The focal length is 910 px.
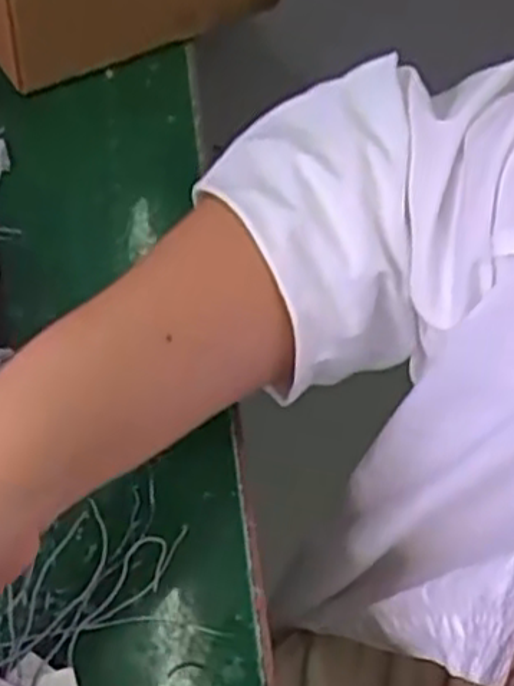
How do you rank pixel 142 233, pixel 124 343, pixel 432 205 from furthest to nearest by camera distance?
pixel 142 233 > pixel 432 205 > pixel 124 343

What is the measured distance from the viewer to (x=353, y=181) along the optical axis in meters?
0.34

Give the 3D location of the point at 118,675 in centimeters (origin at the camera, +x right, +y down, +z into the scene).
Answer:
(-5.0, 12.1, 31.5)

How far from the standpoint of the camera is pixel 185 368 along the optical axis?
1.018 feet

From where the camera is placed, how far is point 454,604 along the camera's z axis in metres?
0.33

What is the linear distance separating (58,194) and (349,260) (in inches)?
7.41

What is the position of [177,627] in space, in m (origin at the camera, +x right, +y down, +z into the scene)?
(-0.030, 0.107, 0.329)

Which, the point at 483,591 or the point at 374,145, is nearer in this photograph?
the point at 483,591

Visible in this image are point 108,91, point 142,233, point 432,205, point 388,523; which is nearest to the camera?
point 432,205

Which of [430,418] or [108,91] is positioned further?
[108,91]

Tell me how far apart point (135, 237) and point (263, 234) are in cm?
13.9

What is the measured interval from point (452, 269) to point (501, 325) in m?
0.03

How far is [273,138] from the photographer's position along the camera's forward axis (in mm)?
357

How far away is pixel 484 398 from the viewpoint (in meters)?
0.34

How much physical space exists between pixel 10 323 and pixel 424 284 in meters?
0.19

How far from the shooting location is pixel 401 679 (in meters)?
0.45

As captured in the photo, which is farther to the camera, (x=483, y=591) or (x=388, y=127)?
(x=388, y=127)

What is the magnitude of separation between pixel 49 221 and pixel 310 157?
0.542 feet

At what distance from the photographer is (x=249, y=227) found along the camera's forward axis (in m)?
0.33

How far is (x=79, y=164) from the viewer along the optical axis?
0.48 meters

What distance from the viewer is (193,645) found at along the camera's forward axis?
326mm

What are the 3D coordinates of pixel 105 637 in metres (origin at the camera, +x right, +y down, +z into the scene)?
(-0.056, 0.110, 0.324)

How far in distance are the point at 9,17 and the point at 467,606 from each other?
35.8 centimetres
